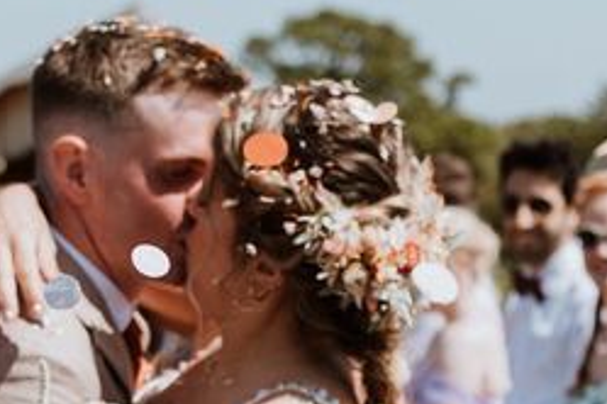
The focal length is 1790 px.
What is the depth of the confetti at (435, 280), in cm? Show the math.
Endpoints: (412, 284), (458, 284)
True size ~ 6.3 cm
Size in the image = 458 - 412 = 46 px
Depth = focal length * true size / size in the image = 1790 * 6.3 / 46 = 245.2 cm
